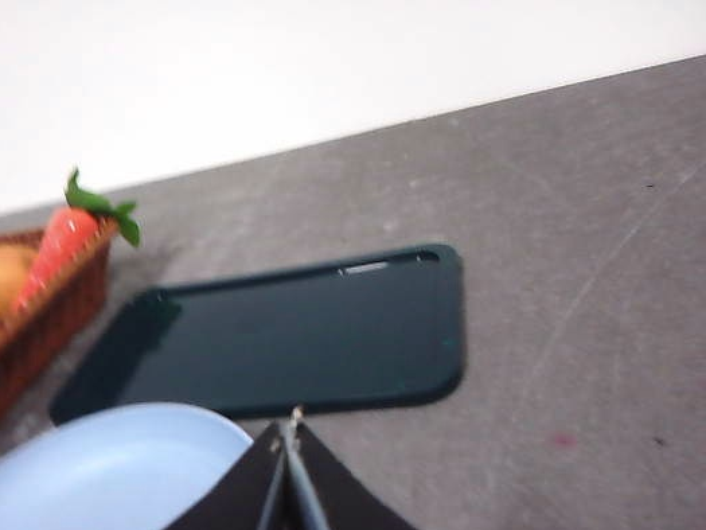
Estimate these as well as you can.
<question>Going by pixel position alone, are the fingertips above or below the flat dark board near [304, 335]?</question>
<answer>below</answer>
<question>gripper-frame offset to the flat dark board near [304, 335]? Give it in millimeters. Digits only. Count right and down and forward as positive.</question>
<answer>[+13, +79, +249]</answer>
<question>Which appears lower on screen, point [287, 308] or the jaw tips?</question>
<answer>the jaw tips</answer>
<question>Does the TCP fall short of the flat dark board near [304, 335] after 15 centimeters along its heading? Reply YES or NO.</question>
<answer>YES</answer>
